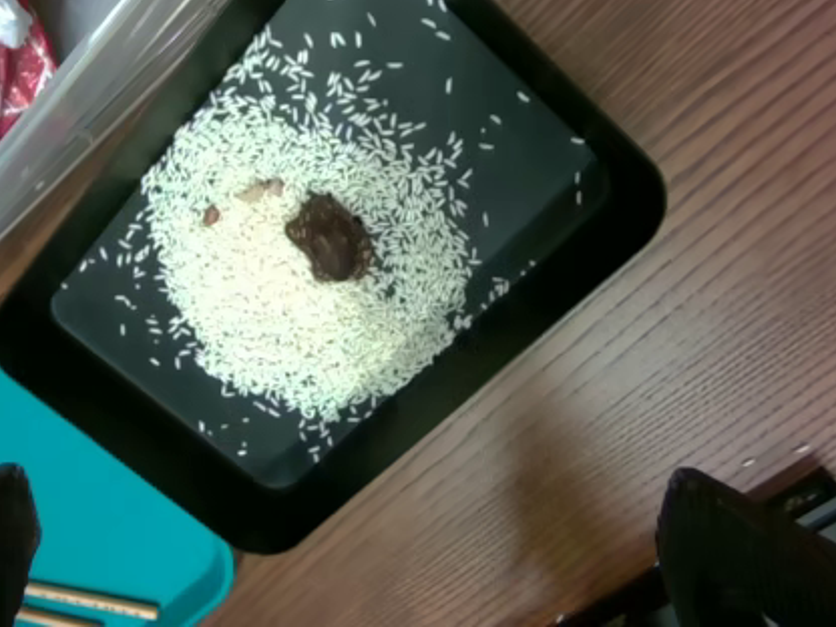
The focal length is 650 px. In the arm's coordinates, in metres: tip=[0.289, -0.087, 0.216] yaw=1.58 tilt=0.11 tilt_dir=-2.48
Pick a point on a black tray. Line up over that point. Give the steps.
Black tray: pixel (258, 493)
Where the gripper would land: (378, 177)
Offset right in the picture ≈ -0.064 m
Offset up in the picture ≈ -0.180 m
Picture right, in the arm's axes = (cos(yaw), sin(yaw)) = (cos(1.58), sin(1.58)) = (-0.009, 1.000)
Picture up, in the arm's axes = (-sin(yaw), cos(yaw)) = (-1.000, -0.009)
Move = offset right * picture right + offset up * picture up = -0.064 * (-0.009, 1.000) + (-0.180) * (-1.000, -0.009) = (0.181, -0.062) m
New position = tip + move = (0.289, -0.087) + (0.181, -0.062) = (0.470, -0.149) m
Length of the move = sqrt(0.181^2 + (-0.062)^2) = 0.191 m
Lined up before the move (within 0.02 m)? 0.191 >= 0.02, so no
